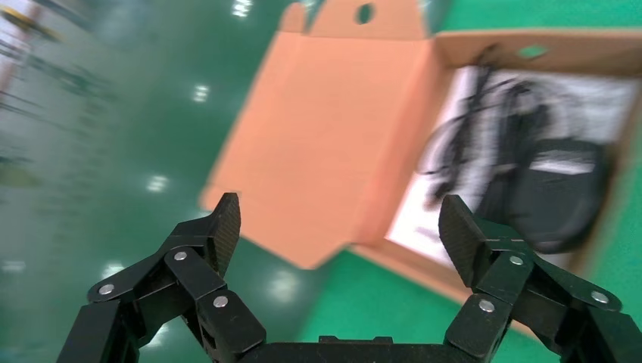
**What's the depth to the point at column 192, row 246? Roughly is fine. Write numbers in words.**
eleven centimetres

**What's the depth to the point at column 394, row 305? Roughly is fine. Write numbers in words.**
thirty-two centimetres

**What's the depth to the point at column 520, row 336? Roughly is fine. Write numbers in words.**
twenty-six centimetres

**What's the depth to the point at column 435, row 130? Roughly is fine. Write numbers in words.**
thirty-five centimetres

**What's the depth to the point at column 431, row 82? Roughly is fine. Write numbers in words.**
thirty-four centimetres

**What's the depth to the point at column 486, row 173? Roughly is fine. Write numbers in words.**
thirty-one centimetres

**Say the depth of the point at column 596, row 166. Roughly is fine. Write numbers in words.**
twenty-five centimetres

